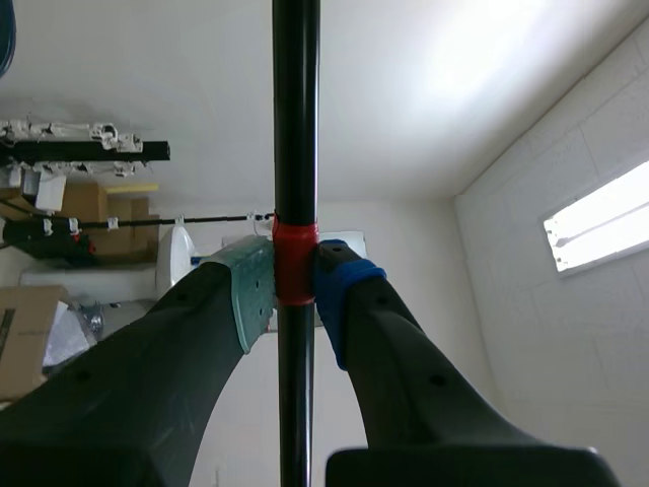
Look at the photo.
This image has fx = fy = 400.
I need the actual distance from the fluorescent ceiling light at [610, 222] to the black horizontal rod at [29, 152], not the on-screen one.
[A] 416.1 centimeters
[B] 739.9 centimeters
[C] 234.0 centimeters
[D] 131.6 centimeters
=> [C] 234.0 centimeters
